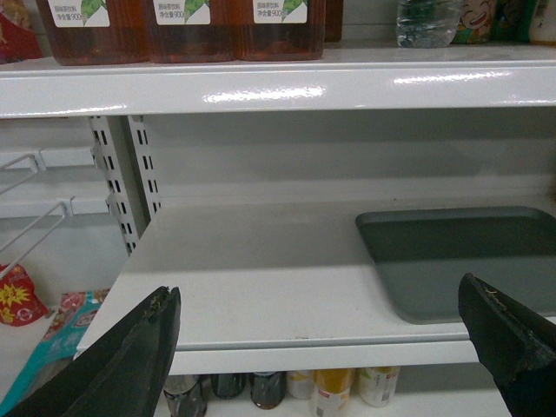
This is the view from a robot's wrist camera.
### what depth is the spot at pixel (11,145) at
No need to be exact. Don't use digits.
fifty-nine centimetres

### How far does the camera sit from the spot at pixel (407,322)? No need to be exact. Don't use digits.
forty-three centimetres

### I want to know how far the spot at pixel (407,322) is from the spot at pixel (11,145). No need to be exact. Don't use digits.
sixty-eight centimetres

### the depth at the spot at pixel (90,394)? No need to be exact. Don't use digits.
six centimetres

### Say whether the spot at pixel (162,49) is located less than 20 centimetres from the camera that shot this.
no

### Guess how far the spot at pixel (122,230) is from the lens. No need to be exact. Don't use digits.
seventy centimetres

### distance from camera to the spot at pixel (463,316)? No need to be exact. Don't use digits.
ten centimetres

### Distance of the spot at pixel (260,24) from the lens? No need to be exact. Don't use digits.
twenty-eight centimetres

